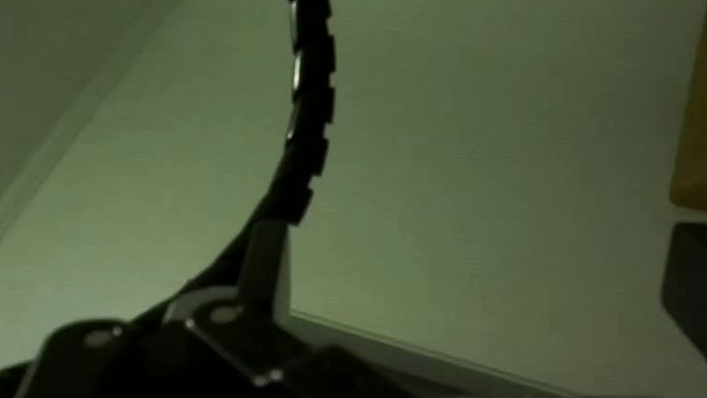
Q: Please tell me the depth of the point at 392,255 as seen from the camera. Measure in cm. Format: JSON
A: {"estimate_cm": 190.6}
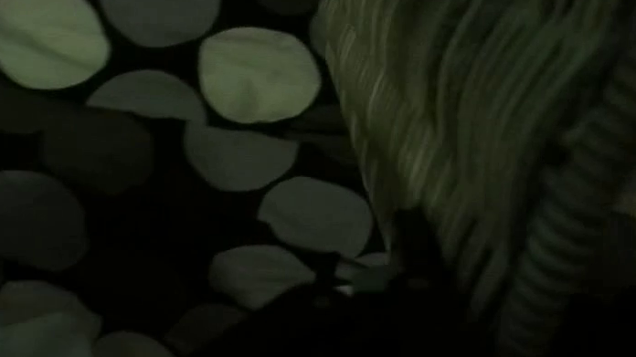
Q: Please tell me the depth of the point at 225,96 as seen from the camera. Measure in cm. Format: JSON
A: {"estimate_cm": 46.9}
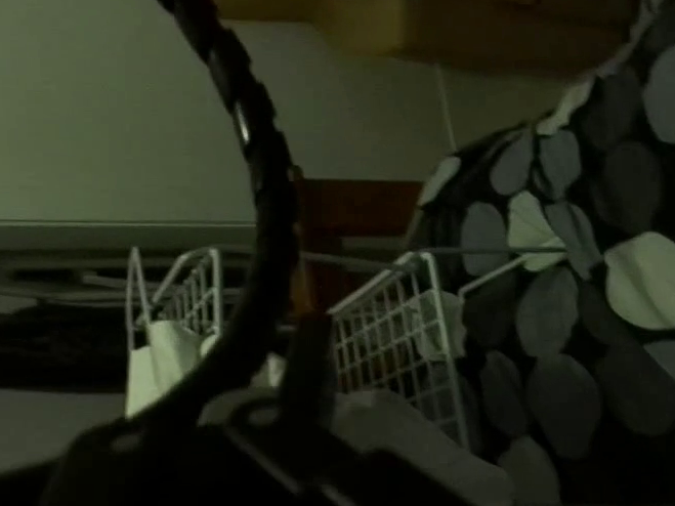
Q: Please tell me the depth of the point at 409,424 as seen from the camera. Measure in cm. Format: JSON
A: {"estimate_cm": 54.4}
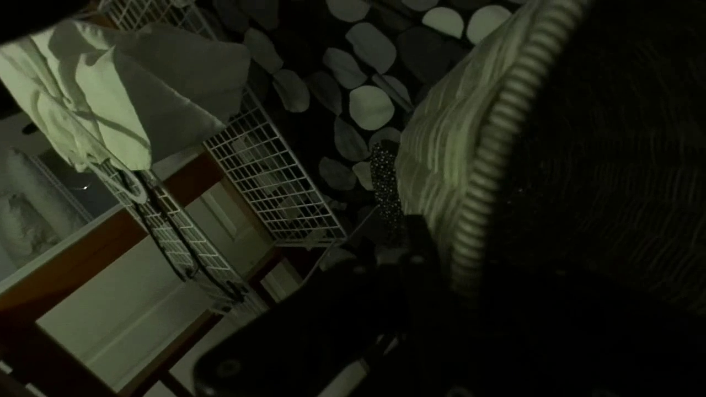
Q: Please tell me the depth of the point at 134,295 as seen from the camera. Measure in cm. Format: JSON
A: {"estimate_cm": 152.2}
